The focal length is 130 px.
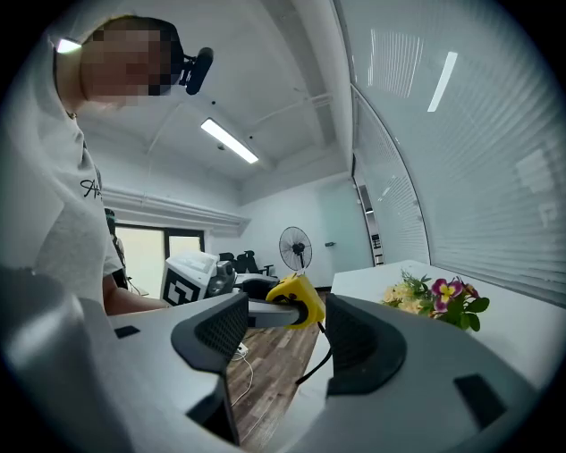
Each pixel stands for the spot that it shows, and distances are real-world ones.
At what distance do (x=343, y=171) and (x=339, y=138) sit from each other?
0.728 meters

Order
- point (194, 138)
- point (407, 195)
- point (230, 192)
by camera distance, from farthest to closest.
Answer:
point (230, 192)
point (194, 138)
point (407, 195)

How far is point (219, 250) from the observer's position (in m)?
3.120

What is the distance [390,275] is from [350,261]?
2043 millimetres

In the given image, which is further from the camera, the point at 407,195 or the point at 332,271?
the point at 332,271

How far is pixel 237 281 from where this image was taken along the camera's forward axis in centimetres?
20.8

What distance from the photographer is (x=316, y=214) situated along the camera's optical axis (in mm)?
2867

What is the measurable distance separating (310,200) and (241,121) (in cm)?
213.7

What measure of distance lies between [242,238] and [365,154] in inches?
133.45

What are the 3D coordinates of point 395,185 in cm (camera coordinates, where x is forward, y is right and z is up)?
(84.8, 87.3, 32.4)

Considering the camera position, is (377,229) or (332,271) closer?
(377,229)

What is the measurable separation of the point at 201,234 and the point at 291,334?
2.842 m

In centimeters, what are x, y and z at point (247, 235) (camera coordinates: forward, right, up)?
(366.3, -98.7, -24.6)

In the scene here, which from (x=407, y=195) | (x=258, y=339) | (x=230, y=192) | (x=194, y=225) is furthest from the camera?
(x=230, y=192)

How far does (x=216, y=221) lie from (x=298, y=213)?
1.961m

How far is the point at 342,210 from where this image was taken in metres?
2.648

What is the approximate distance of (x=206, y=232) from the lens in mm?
3012

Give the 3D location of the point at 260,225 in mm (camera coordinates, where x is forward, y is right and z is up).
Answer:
(3490, -582, 23)

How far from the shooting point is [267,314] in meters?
0.144

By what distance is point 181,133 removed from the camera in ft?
6.150

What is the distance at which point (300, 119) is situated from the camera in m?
2.264

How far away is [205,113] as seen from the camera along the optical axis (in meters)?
1.569
